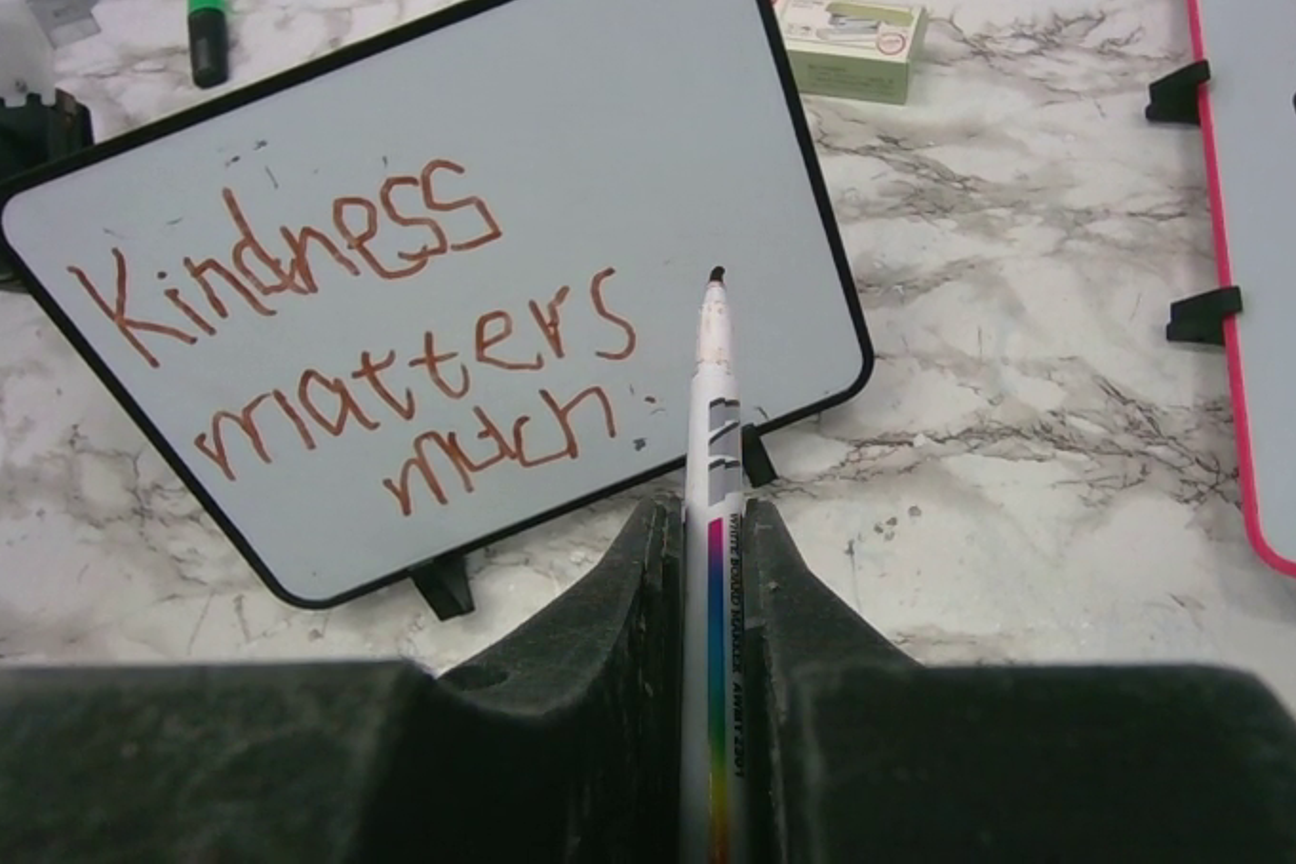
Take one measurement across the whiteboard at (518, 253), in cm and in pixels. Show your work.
Real size ≈ 29.5 cm
Endpoints: (130, 409), (809, 138)
Size in the image = √((809 - 130)² + (409 - 138)²) = 731 px
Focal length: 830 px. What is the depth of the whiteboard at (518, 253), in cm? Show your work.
Depth = focal length × real size / size in the image = 830 × 29.5 / 731 = 33.5 cm
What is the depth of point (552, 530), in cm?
41.0
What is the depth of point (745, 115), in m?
0.326
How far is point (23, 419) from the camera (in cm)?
48.8
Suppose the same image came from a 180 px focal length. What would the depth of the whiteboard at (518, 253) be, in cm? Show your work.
Depth = focal length × real size / size in the image = 180 × 29.5 / 731 = 7.3 cm
